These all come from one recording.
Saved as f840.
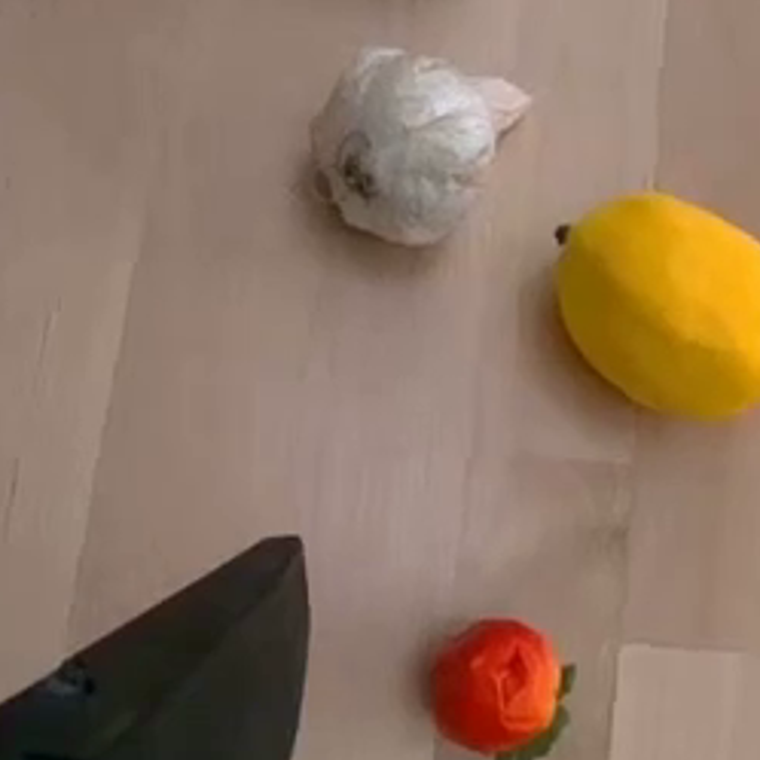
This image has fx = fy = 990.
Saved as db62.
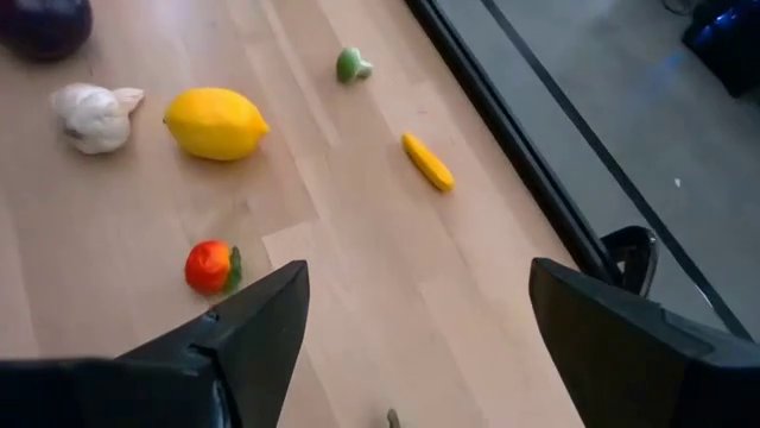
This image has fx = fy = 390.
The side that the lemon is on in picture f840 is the right.
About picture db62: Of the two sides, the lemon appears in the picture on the left.
